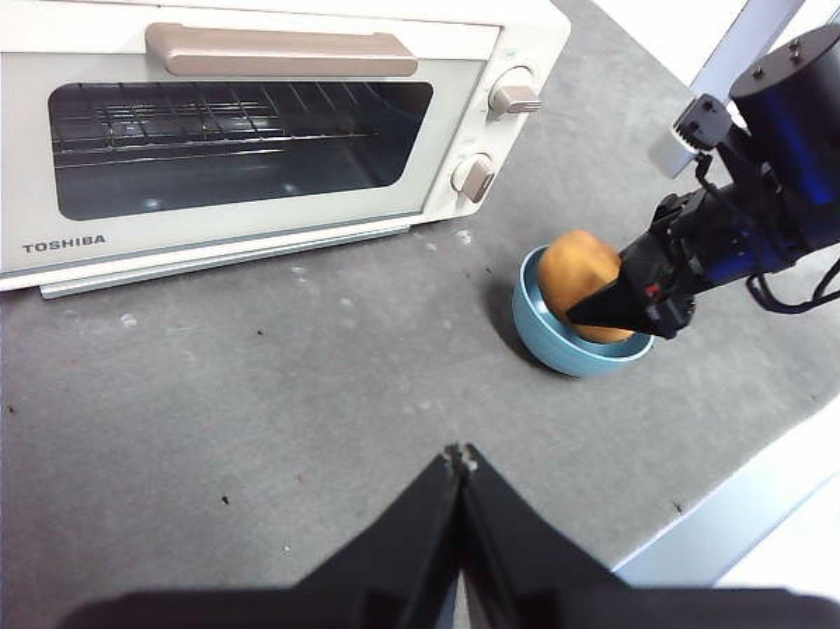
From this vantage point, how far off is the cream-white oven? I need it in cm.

35.2

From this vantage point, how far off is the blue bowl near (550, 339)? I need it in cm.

47.1

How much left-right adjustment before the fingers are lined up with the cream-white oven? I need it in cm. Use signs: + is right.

-14.9

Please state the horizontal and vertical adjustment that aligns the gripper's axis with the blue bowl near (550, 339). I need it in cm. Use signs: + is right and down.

[6.7, 9.6]

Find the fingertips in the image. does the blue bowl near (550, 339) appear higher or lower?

higher

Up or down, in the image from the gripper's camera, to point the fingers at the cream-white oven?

up

